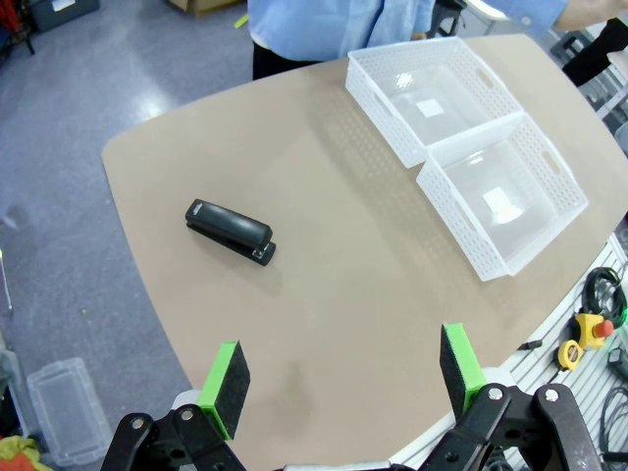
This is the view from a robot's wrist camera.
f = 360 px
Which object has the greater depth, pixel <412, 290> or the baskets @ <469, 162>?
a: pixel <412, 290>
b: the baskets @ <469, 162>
b: the baskets @ <469, 162>
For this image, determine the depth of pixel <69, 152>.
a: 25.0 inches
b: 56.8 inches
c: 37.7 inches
b: 56.8 inches
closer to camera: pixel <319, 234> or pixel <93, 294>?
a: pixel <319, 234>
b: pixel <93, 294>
a: pixel <319, 234>
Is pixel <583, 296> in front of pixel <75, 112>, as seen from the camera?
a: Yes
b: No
a: Yes
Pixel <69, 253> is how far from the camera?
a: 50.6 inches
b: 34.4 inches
a: 50.6 inches
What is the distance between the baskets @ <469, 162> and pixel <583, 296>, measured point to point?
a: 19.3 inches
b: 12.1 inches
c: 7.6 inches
a: 19.3 inches
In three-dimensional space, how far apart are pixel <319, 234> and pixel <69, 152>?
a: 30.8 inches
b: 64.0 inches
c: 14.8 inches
b: 64.0 inches
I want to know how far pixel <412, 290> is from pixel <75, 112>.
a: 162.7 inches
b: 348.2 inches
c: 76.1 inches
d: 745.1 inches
c: 76.1 inches
